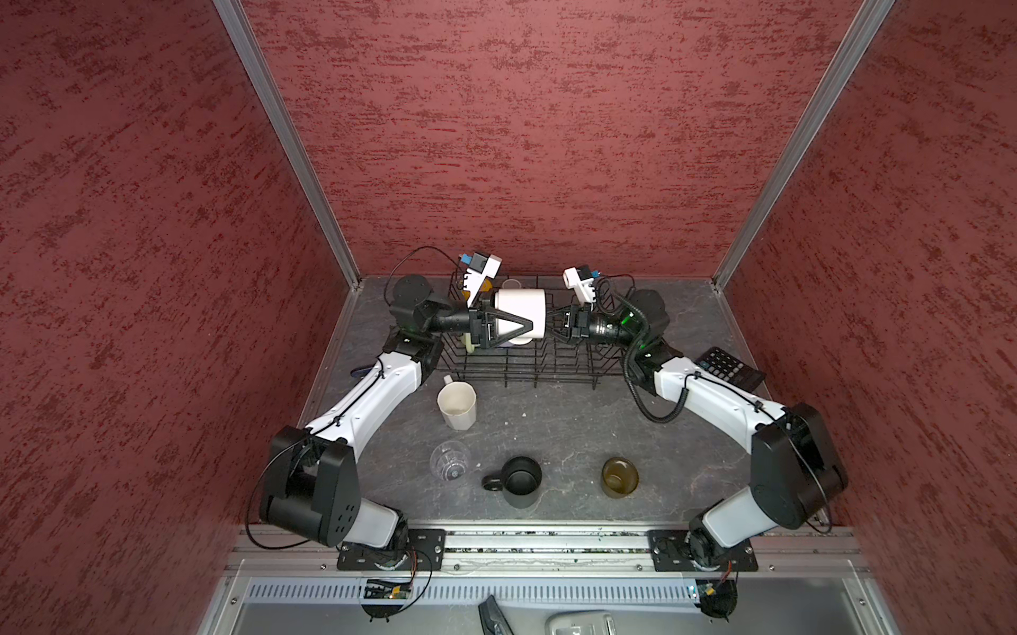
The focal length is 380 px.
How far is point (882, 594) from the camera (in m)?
0.718
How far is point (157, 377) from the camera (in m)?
0.593
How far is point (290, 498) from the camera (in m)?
0.438
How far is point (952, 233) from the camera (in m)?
0.605
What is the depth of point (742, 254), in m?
1.167
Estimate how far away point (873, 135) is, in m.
0.744
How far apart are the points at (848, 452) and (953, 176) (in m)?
0.537
